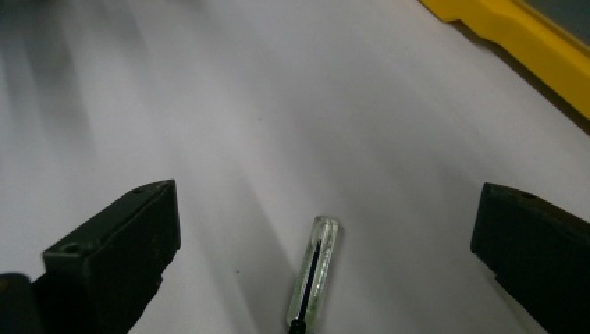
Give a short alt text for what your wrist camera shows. Gripper jaws over a clear-handled tool on a pale surface
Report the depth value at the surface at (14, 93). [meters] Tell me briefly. I'd estimate 0.17 meters.
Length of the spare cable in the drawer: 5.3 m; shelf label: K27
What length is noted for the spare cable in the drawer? 5.3 m
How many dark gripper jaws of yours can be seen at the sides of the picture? Two dark gripper jaws are visible.
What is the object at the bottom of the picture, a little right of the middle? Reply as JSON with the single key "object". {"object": "slim tool with a clear handle and a dark core"}
